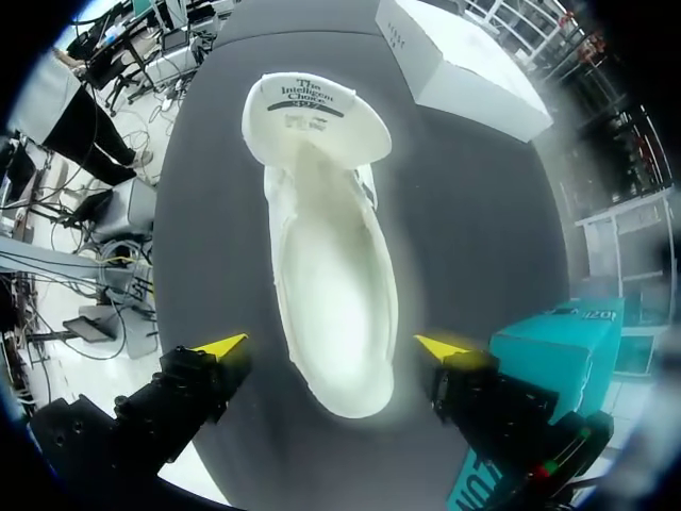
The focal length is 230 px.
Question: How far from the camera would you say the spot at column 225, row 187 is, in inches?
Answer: 8.9 in.

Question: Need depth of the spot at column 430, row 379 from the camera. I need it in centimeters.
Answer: 7.9 cm.

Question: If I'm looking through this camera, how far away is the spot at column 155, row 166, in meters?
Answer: 0.960 m.

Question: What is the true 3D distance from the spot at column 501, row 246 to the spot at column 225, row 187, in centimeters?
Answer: 36.6 cm.

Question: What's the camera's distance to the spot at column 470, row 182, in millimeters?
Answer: 259 mm.

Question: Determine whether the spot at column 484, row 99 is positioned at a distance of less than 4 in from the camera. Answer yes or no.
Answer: No.

